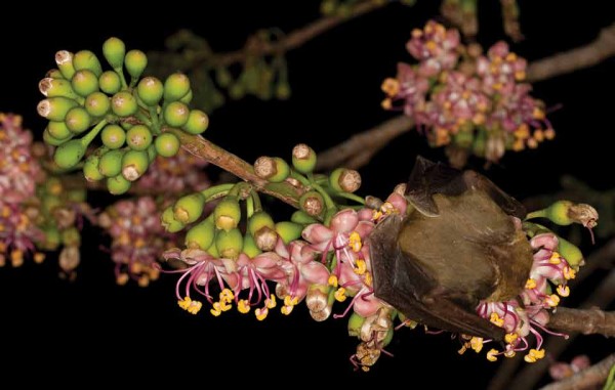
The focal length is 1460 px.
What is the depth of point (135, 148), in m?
0.615
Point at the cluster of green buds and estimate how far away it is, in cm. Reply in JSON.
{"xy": [114, 114], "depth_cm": 61.9}
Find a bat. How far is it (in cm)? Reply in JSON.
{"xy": [450, 251], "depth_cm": 57.9}
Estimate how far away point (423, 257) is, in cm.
58.3
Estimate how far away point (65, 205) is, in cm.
88.8
